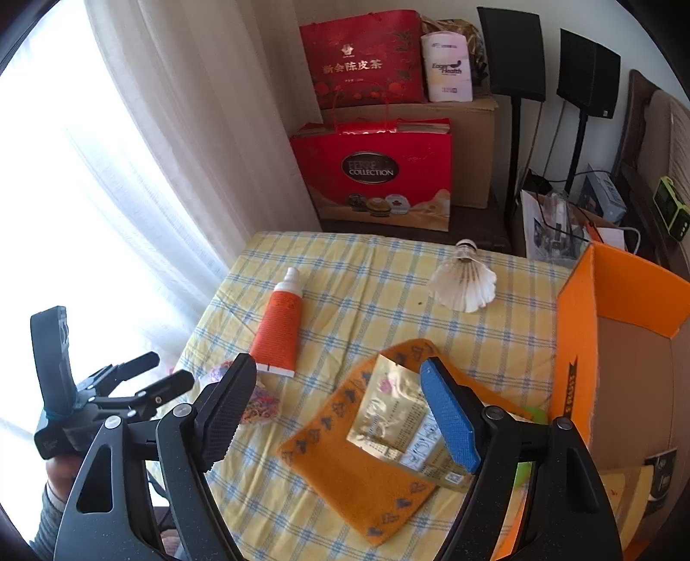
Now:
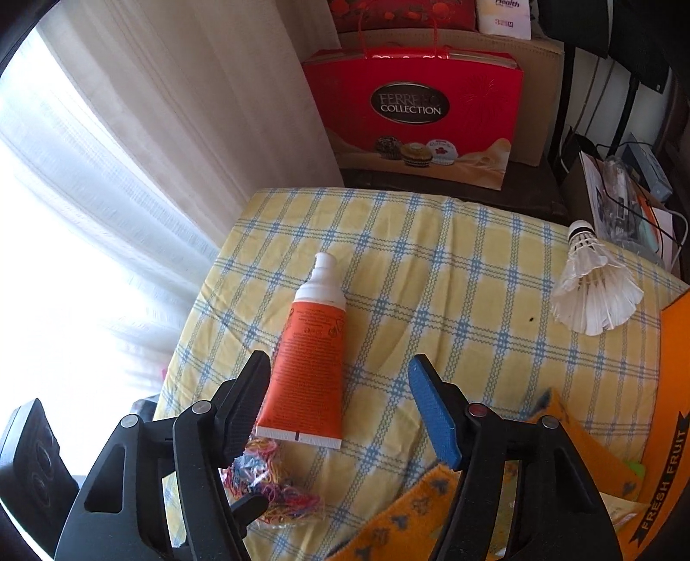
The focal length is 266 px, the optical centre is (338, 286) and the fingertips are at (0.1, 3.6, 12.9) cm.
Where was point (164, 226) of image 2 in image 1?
[192, 251]
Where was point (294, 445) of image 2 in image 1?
[266, 374]
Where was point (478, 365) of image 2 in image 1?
[380, 329]
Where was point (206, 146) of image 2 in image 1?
[225, 199]
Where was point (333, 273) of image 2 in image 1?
[296, 278]
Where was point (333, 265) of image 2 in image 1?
[297, 273]
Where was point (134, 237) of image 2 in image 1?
[170, 255]
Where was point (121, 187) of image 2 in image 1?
[168, 218]
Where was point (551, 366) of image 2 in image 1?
[434, 331]
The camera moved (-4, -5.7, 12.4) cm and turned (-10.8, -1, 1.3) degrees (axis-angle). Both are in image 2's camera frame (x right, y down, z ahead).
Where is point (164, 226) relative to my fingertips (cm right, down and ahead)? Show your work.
Same point in image 1: (192, 251)
Lens distortion: too large to triangulate
Depth ≈ 22.6 cm
Right of the camera ≈ -17.9 cm
Down from the camera ≈ -6.2 cm
From the fingertips = (right, down, depth) − fingertips = (-17.9, -6.2, 22.6) − (0.1, 3.6, 12.9) = (-18.0, -9.8, 9.7) cm
Between the fingers? no
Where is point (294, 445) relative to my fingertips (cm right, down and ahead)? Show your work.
Same point in image 1: (266, 374)
Lens distortion: too large to triangulate
Depth ≈ 14.9 cm
Right of the camera ≈ -2.8 cm
Down from the camera ≈ 10.3 cm
From the fingertips = (right, down, depth) − fingertips = (-2.8, 10.3, 14.9) − (0.1, 3.6, 12.9) = (-2.9, 6.7, 2.0) cm
Between the fingers? no
